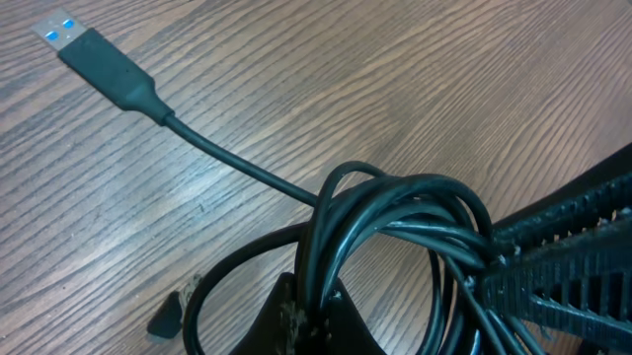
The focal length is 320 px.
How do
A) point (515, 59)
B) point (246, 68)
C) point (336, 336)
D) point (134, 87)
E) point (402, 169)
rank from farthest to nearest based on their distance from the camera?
point (515, 59) > point (402, 169) > point (246, 68) > point (134, 87) > point (336, 336)

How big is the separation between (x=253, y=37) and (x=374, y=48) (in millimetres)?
122

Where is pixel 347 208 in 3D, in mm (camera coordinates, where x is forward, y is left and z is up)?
(91, -9, -9)

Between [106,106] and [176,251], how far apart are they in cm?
11.5

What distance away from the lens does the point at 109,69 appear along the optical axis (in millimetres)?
96

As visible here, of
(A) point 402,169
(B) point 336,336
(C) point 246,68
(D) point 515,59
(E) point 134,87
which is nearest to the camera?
(B) point 336,336

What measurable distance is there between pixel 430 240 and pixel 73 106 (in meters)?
0.245

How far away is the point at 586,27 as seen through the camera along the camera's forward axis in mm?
467

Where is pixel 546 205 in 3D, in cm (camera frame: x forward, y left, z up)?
(11.3, -8.2, -1.0)

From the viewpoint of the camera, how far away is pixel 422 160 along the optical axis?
31.3 cm

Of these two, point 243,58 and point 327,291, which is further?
point 243,58

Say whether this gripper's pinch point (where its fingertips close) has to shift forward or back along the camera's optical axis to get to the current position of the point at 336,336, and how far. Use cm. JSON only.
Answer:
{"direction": "back", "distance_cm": 3.4}

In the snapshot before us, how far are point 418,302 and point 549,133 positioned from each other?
0.277 meters

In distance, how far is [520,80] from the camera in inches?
15.37

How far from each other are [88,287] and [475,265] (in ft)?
0.731

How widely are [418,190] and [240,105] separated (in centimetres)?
19.8

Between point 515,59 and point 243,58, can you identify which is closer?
point 243,58

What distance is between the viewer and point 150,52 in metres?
0.245

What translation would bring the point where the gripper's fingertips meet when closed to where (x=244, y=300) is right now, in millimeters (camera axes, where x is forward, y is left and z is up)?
(136, 51, -55)

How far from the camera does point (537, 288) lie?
10.2 cm

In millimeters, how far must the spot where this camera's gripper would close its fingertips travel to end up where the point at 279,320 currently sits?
31

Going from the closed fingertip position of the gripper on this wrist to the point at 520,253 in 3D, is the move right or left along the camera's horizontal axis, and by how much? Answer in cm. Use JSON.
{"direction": "right", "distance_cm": 6.8}

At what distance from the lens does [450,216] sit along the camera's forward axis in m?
0.107

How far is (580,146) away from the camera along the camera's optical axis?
0.403 meters

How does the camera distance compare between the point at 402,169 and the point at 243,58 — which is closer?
the point at 243,58

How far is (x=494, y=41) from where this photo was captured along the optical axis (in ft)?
1.276

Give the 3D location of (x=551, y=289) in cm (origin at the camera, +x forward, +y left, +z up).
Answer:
(10.0, -7.4, -3.5)
